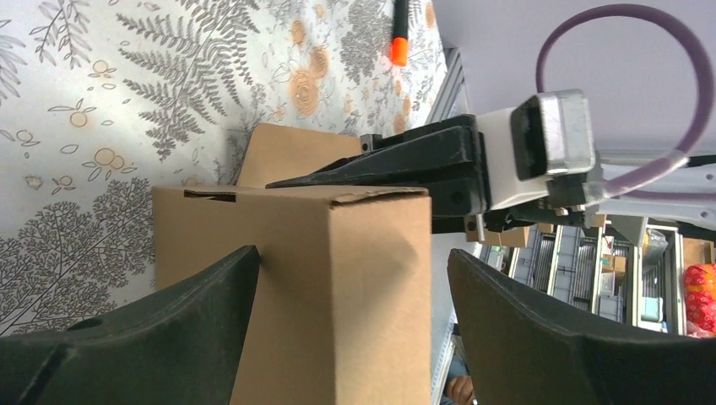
> Check the distance from my fingertips to the box at (336,343).
Approx. 3.9 cm
